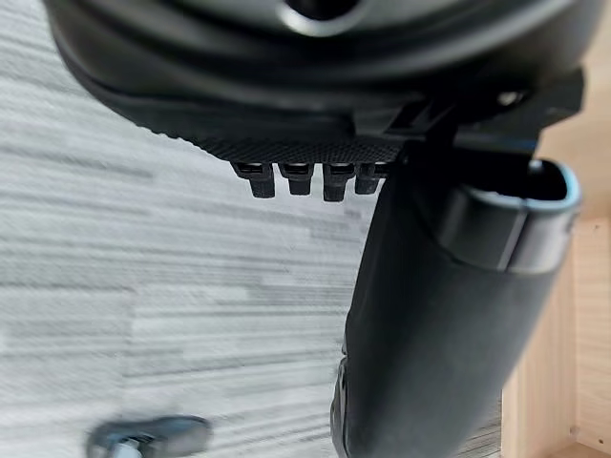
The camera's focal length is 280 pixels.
### does the point at 82,95 sit closer to the lens than the point at 473,350 does
True or false?
False

### Say how far the point at 473,350 is from the point at 324,154. Roughly is fine.
5 centimetres

### Seen from the camera, which is farther off, the point at 225,146 or the point at 288,216?
The point at 288,216

### does the point at 545,219 exceed 2 centimetres in distance from the camera
True or false?
True

